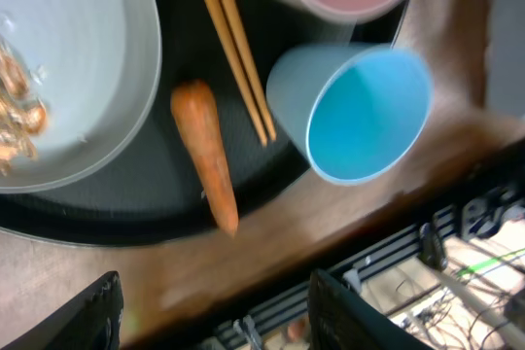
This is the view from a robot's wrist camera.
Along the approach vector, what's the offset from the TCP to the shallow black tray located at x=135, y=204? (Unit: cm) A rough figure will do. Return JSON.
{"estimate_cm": 15}
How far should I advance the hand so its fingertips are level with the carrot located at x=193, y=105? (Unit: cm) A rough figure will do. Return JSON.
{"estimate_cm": 13}
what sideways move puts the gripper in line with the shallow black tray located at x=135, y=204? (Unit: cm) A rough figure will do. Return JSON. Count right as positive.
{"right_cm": -7}
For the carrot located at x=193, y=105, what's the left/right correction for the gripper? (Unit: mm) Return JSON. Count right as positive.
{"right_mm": -14}
